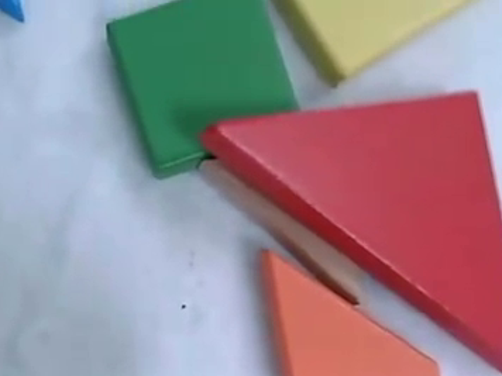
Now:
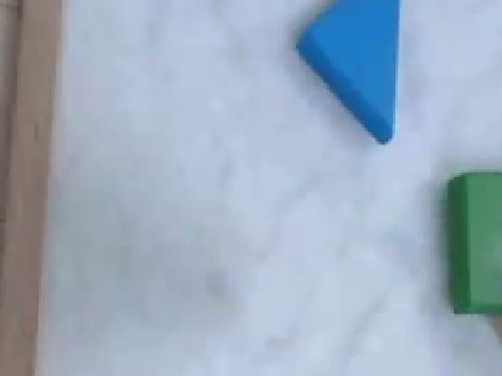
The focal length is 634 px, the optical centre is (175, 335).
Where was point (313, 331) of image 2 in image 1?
[15, 241]
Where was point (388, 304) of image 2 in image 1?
[87, 190]
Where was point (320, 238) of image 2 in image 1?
out of view
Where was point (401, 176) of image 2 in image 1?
[57, 48]
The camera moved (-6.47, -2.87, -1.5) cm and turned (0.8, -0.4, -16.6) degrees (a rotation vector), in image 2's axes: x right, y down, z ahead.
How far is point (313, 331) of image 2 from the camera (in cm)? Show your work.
Match in image 1: (15, 241)
Lens distortion: small
With the camera's turn undone = (15, 241) rotated by (-0.8, 0.4, 16.6) degrees = (52, 209)
Disparity in x = 52 − 313 = -261 px
Pixels from centre = 52 − 175 = -123 px
Depth = (focal length × move right − pixels from centre × move ahead) ÷ disparity = (634 × (-6.47) − (-123) × (-1.5)) ÷ (-261) = (-4101.98 − 184.5) ÷ (-261) = -4286.48 ÷ (-261) = 16.4 cm
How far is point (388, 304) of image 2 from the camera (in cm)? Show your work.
Match in image 1: (87, 190)
Lens distortion: small
With the camera's turn undone = (87, 190) rotated by (-0.8, 0.4, 16.6) degrees = (135, 181)
Disparity in x = 135 − 388 = -253 px
Pixels from centre = 135 − 175 = -40 px
Depth = (focal length × move right − pixels from centre × move ahead) ÷ disparity = (634 × (-6.47) − (-40) × (-1.5)) ÷ (-253) = (-4101.98 − 60) ÷ (-253) = -4161.98 ÷ (-253) = 16.5 cm
